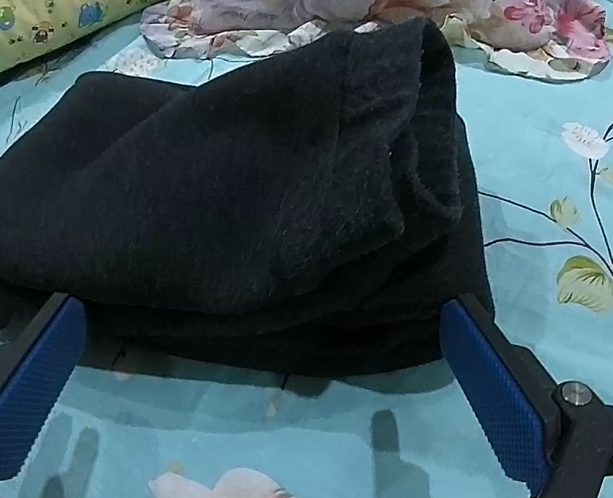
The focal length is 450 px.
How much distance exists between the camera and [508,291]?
0.595 ft

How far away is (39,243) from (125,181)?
0.147 ft

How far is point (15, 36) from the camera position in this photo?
371 mm

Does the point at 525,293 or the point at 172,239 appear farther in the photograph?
the point at 525,293

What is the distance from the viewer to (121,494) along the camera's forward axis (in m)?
0.139

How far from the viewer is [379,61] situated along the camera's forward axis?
0.484 feet

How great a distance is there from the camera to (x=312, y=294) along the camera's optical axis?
0.143 m

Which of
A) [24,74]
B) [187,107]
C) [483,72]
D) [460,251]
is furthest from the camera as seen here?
[24,74]

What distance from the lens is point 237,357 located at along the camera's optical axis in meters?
0.174

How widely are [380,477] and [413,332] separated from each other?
52mm

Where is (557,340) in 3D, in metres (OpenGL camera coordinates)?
(0.101, -0.040, -0.159)

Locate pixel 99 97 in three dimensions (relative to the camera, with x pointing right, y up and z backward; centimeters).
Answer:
(-11.3, 8.1, -21.8)

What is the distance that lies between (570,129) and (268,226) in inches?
8.40

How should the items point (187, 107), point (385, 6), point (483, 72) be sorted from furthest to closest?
point (385, 6)
point (483, 72)
point (187, 107)

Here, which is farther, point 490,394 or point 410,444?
point 410,444

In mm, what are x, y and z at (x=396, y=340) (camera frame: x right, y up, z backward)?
(32, -33, -155)

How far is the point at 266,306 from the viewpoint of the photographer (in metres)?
0.147

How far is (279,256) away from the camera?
0.141 m

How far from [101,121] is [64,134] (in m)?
0.022

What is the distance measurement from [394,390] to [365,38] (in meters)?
0.133

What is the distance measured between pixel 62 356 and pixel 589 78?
0.361 metres

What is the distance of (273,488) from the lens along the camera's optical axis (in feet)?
0.462
